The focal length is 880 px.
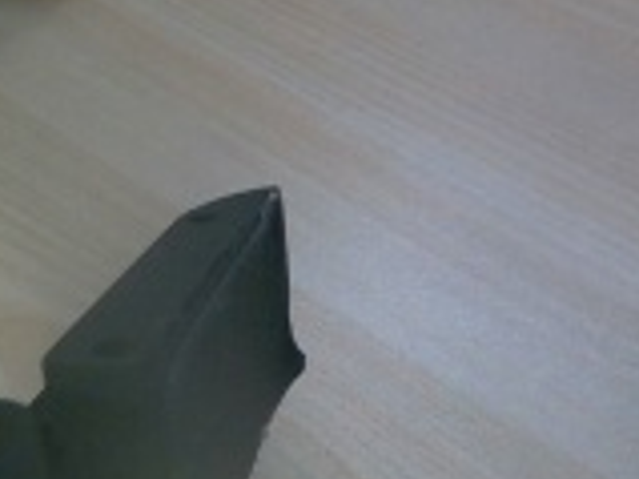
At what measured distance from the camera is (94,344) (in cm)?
7.4

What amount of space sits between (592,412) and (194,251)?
0.275ft

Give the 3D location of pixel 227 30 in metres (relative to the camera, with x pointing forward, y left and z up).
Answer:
(0.199, 0.020, 0.046)

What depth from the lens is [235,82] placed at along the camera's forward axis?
19.3cm

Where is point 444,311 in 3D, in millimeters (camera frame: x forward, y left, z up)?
(158, -23, -13)

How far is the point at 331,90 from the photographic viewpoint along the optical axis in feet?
0.607

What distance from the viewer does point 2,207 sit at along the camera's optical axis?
0.637 ft

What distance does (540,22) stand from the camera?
0.179m

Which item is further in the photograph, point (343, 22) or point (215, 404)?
point (343, 22)

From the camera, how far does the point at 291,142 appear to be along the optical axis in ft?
0.598

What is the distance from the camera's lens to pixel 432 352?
0.155m

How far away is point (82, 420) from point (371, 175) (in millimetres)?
109

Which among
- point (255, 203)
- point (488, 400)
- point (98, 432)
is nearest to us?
point (98, 432)

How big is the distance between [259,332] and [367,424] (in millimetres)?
65

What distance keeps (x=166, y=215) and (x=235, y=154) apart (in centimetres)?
1.8

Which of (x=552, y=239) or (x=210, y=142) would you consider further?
(x=210, y=142)

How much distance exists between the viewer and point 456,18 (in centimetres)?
18.5

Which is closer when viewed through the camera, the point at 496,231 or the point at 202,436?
the point at 202,436

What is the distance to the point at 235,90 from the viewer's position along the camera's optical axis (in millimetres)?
192

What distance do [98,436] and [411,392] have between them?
8.8cm

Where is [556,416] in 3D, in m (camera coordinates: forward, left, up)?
(0.144, -0.040, -0.030)

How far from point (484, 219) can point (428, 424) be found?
0.130 feet

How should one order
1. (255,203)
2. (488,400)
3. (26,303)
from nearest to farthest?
(255,203)
(488,400)
(26,303)
